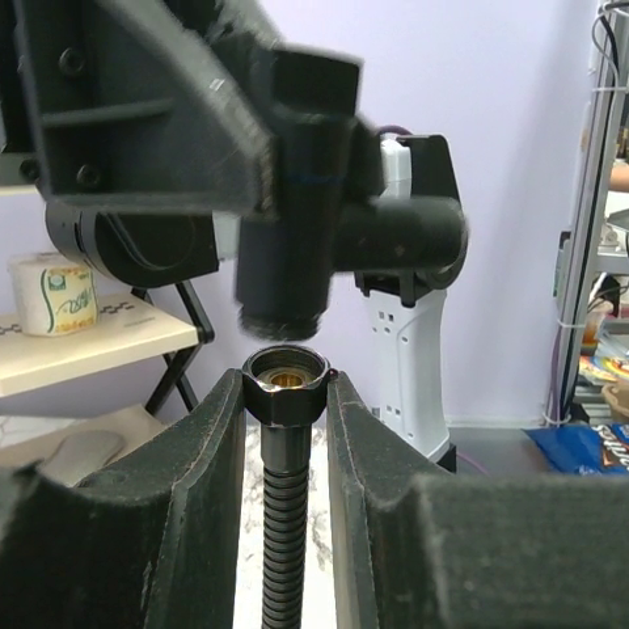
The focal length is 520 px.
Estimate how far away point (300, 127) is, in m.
0.102
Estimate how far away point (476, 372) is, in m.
0.851
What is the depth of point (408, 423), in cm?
50.0
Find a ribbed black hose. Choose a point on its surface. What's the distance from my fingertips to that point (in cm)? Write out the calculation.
Where the fingertips would meet: pixel (288, 385), depth ≈ 14.9 cm
Ribbed black hose: pixel (285, 490), depth ≈ 14.1 cm
Ahead = object depth − fingertip depth = 14.1 − 14.9 = -0.8 cm
Right of the fingertips ≈ -0.1 cm
Down from the fingertips ≈ 2.8 cm
Distance = √(ahead² + right² + down²) = √((-0.8)² + (-0.1)² + 2.8²) = 2.9 cm
